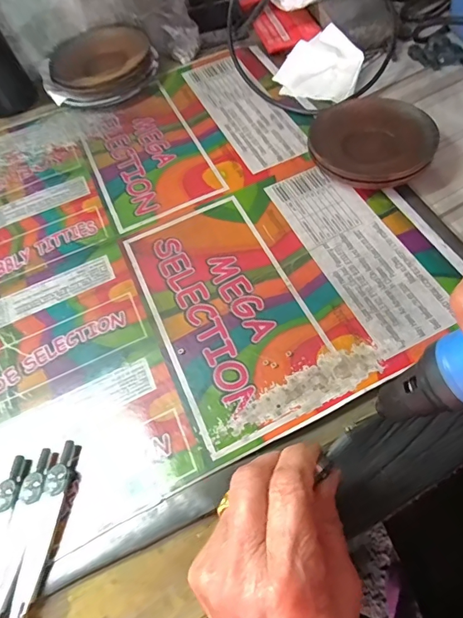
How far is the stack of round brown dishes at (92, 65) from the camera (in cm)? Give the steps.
Edges: (41, 65), (158, 65)
True span ≈ 14.1 cm
Span in pixels = 158 - 41 = 117 px
Focal length ≈ 440 px
Depth = focal length * true span / span in pixels = 440 * 14.1 / 117 = 53.0 cm
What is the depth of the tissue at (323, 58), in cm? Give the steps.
Edges: (272, 77), (358, 77)
True span ≈ 9.6 cm
Span in pixels = 358 - 272 = 86 px
Depth = focal length * true span / span in pixels = 440 * 9.6 / 86 = 49.1 cm
